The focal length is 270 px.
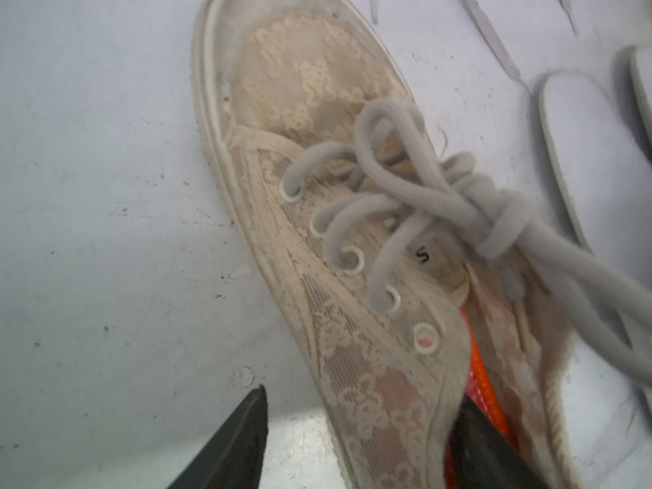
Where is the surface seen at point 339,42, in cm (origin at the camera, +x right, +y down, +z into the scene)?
(0.6, -7.1, 10.3)

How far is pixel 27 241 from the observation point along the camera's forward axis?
0.12 meters

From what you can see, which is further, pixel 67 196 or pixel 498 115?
pixel 498 115

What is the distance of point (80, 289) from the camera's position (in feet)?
0.40

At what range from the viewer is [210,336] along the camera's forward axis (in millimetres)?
130

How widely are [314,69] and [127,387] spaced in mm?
143

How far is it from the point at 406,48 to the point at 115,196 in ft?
0.56

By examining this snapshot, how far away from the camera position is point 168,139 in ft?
0.44

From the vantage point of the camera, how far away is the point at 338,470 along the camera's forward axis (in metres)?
0.14

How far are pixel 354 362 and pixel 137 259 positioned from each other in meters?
0.11

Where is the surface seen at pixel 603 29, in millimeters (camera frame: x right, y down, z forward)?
(218, -158, 198)

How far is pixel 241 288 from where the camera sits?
0.440ft

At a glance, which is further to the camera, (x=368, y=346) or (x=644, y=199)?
(x=644, y=199)

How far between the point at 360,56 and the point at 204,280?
0.11 metres

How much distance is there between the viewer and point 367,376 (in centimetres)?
8.0

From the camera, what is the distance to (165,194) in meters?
0.13
